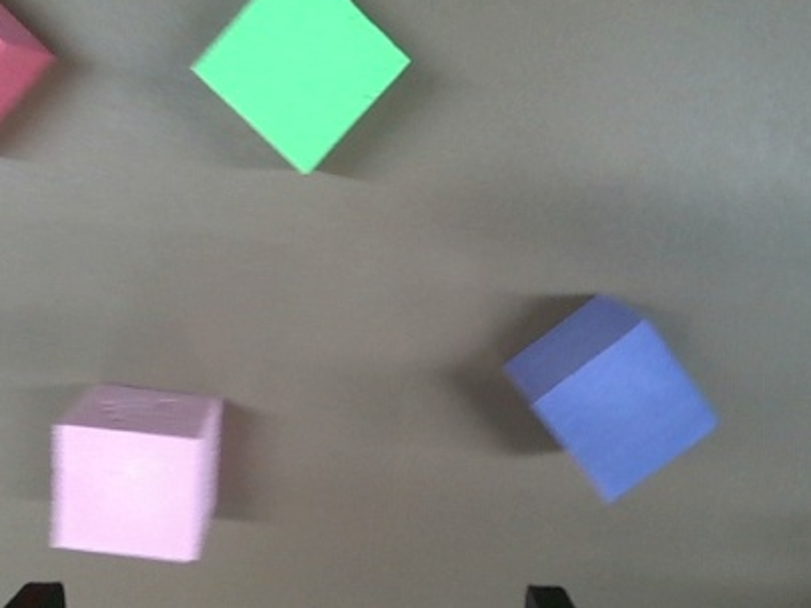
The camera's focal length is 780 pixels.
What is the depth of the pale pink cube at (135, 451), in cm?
36.6
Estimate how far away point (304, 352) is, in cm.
39.1
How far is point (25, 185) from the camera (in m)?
0.37
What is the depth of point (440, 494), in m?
0.41
